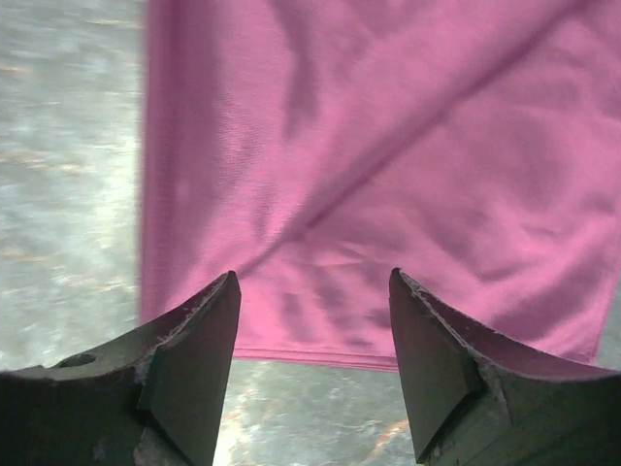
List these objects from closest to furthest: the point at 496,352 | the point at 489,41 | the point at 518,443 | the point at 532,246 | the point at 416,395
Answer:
the point at 518,443 → the point at 496,352 → the point at 416,395 → the point at 489,41 → the point at 532,246

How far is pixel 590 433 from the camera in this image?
0.148 ft

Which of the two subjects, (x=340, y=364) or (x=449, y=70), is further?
(x=340, y=364)

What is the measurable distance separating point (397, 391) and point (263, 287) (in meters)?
0.094

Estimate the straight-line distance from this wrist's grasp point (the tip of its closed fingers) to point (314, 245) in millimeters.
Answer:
57

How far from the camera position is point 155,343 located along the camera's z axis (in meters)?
0.086

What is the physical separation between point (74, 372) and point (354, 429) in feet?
0.647

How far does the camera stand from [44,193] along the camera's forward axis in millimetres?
194

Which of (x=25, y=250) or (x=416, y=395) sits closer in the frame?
(x=416, y=395)

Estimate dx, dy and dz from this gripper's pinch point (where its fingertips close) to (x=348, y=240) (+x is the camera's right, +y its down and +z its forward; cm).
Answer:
(1.8, -1.4, 5.6)

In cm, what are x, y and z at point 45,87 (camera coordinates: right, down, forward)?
(-11.5, -6.3, 18.4)

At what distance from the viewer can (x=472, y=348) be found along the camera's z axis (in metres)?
0.082

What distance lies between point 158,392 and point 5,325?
181 millimetres

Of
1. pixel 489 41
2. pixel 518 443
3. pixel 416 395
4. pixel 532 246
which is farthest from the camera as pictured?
pixel 532 246

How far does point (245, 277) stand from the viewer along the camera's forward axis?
207mm

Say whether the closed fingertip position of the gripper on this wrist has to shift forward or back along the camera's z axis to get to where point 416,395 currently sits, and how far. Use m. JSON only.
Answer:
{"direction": "back", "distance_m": 0.040}

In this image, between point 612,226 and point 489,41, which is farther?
point 612,226

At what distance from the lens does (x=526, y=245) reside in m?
0.210

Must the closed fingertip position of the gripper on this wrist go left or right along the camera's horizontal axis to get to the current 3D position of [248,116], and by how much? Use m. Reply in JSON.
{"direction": "left", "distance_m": 0.029}

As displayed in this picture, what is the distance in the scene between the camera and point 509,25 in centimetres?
18.6

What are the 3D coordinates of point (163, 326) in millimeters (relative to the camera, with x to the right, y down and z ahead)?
(-33, 21, 96)

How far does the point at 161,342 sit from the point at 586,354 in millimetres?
234

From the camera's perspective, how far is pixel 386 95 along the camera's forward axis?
0.190 m

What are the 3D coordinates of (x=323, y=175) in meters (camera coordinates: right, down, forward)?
(0.006, -0.027, 0.198)

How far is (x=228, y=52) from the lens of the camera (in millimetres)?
183

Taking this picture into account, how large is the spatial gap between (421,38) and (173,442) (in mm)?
179

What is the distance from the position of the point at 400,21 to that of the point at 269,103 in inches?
2.67
